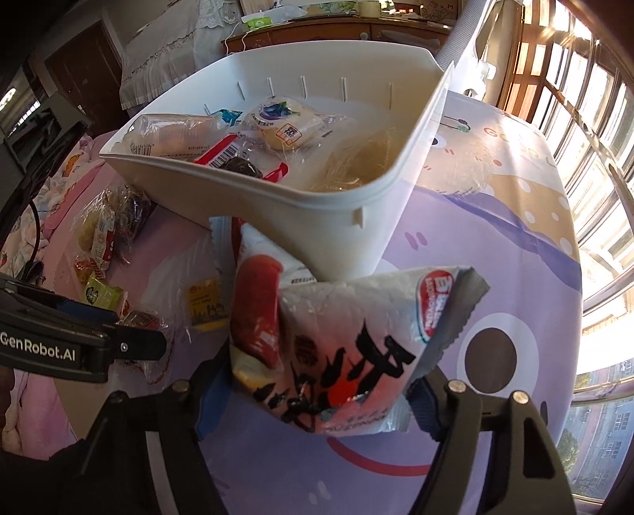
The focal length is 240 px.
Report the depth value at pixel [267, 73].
25.3cm
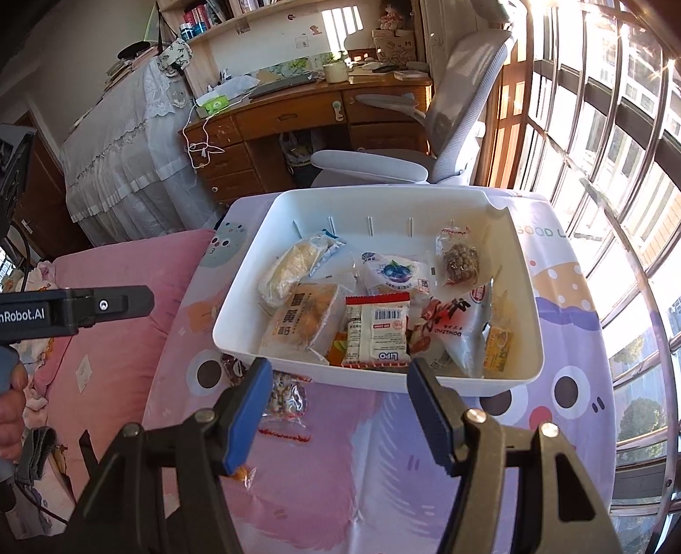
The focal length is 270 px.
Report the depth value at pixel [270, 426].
26.4cm
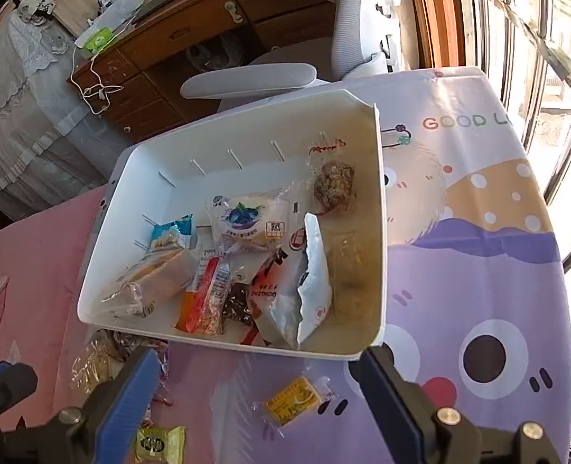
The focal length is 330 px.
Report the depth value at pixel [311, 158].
35.3cm
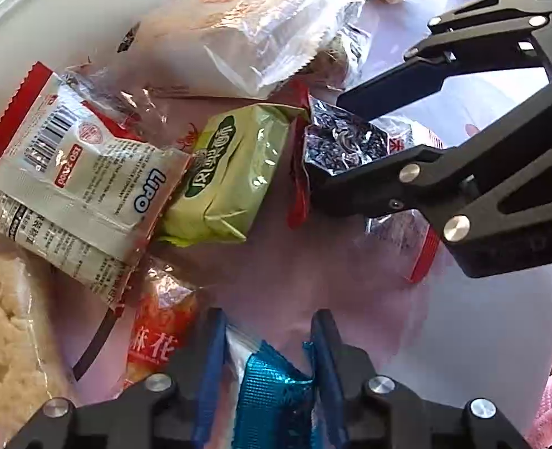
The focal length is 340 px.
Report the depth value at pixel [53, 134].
10.5cm
